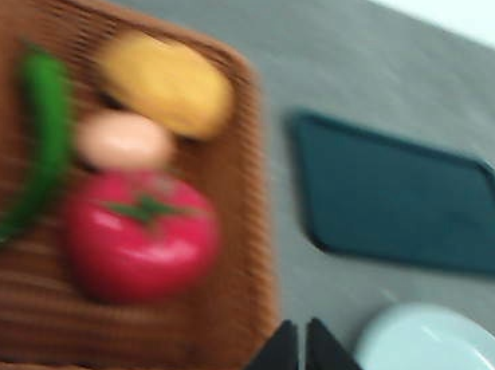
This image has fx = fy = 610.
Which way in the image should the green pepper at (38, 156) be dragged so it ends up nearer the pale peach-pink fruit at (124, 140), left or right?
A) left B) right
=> B) right
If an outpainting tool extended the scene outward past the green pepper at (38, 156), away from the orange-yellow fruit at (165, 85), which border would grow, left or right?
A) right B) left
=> B) left
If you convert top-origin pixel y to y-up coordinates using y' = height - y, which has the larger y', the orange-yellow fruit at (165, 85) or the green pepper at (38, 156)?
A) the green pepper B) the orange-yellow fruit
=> B) the orange-yellow fruit
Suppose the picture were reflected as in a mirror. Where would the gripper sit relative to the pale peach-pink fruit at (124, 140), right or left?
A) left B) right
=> A) left
